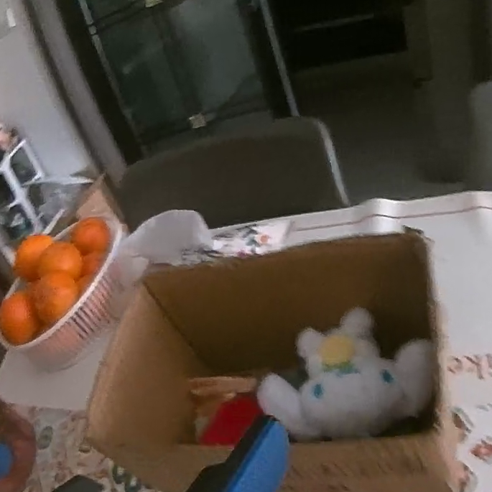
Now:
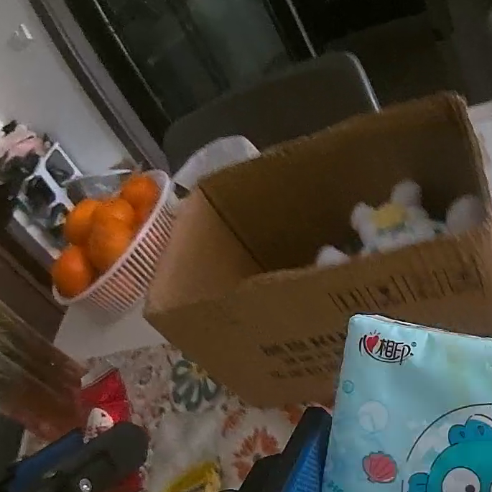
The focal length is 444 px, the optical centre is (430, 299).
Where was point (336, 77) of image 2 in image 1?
[301, 147]
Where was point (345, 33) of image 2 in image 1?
[325, 62]
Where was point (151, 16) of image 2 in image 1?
[135, 19]
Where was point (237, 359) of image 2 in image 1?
[177, 482]
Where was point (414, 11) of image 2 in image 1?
[396, 49]
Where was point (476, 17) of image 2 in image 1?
[457, 70]
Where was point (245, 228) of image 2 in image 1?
[189, 326]
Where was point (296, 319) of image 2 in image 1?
hidden
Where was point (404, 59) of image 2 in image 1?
[379, 98]
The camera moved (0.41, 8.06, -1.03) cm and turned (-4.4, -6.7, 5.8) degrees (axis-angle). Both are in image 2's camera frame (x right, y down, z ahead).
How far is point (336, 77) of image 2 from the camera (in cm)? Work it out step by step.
Match in image 1: (301, 147)
Lens distortion: too large to triangulate
Depth by eye ≈ 55.2 cm
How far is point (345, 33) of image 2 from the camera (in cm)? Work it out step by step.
Match in image 1: (325, 62)
Lens distortion: too large to triangulate
Depth by eye ≈ 274.9 cm
